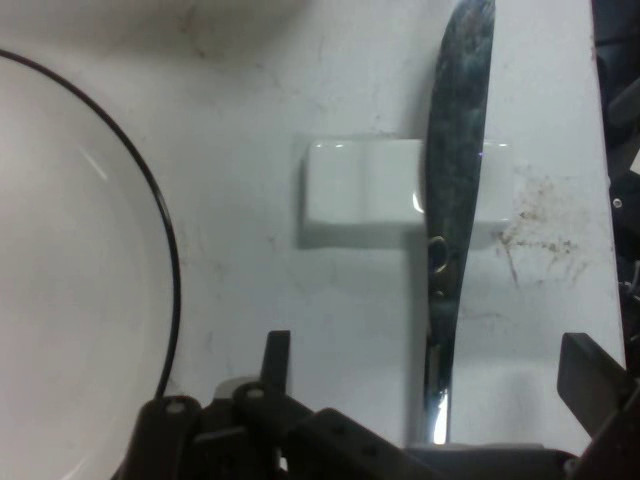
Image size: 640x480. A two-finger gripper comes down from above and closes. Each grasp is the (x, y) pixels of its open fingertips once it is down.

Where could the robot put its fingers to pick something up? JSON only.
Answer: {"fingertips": [[148, 316], [221, 321]]}

